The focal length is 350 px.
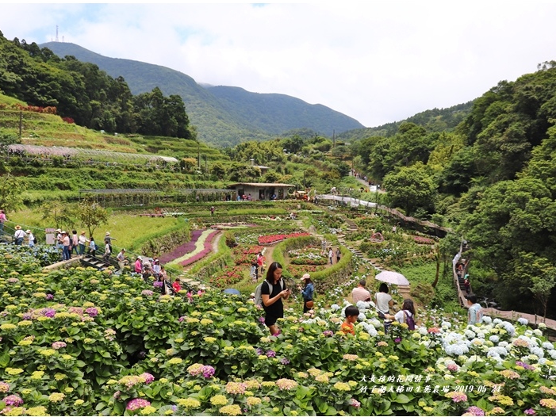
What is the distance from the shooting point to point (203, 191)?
38008 mm

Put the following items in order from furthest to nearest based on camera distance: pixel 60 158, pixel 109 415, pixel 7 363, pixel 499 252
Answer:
pixel 60 158 > pixel 499 252 > pixel 7 363 > pixel 109 415

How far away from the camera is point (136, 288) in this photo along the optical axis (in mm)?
6575

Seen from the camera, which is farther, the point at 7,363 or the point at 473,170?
the point at 473,170

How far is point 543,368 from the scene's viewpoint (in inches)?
143

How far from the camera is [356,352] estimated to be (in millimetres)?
4047

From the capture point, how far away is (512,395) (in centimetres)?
317

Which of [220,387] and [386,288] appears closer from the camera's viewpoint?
[220,387]

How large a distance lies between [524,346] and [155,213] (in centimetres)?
2809

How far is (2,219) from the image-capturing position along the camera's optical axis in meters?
13.9

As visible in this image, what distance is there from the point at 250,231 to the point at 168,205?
28.5ft

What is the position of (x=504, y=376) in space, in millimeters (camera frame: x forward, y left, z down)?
(3217, -2107, 1563)

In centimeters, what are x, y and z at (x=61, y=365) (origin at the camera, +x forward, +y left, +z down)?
(342, 204, 148)

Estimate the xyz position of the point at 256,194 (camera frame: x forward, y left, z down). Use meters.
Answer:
(46.15, 2.73, -1.79)

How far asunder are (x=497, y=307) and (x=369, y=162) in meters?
60.4

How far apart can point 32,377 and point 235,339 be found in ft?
6.64

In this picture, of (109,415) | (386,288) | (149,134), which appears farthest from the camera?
(149,134)

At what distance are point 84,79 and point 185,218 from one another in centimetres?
5350

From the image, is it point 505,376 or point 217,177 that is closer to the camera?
point 505,376

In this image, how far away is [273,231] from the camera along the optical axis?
2831cm

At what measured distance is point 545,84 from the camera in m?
27.3

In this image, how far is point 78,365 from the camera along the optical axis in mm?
3556

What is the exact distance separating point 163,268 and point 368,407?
10670 millimetres
